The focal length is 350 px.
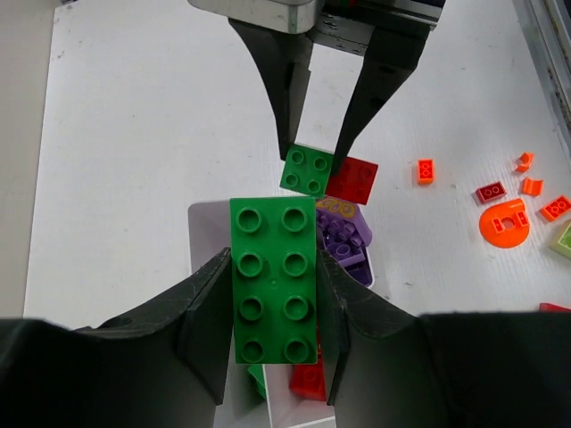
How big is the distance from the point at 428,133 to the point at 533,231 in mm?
152

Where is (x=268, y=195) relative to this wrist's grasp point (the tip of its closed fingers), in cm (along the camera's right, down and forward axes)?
(-1.9, -4.5, 28.7)

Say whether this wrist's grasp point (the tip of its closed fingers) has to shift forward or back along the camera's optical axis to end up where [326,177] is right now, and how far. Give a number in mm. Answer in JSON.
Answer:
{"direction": "forward", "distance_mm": 86}

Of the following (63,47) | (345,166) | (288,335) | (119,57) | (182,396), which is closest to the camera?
(182,396)

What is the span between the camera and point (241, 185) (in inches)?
17.62

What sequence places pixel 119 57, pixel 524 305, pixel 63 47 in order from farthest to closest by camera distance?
pixel 63 47 → pixel 119 57 → pixel 524 305

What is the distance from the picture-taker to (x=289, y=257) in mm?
133

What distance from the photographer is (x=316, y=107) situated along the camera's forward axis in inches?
17.68

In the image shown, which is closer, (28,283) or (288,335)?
(288,335)

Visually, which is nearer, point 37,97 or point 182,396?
point 182,396

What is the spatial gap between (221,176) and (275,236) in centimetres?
34.1

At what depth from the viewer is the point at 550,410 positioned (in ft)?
0.09

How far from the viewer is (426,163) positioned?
389mm

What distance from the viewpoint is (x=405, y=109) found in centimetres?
42.1

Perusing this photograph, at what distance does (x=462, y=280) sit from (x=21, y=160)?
61.6 centimetres

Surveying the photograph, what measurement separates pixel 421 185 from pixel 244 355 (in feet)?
1.06

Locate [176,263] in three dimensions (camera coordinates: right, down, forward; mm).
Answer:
(-142, 57, 443)

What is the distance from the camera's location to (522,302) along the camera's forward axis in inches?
13.52

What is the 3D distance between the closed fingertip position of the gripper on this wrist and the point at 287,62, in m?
0.10

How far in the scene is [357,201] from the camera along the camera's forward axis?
260 mm

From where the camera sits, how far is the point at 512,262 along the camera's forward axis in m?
0.35

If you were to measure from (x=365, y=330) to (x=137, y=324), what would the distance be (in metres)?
0.05

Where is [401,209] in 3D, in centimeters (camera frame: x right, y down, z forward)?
(12.8, -1.1, 39.3)

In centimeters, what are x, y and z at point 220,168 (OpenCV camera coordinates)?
(-8.9, -6.7, 46.1)

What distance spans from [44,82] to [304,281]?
0.66 m

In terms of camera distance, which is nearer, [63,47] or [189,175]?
[189,175]

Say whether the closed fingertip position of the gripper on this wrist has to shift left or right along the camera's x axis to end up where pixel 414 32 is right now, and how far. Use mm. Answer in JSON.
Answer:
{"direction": "right", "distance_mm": 55}
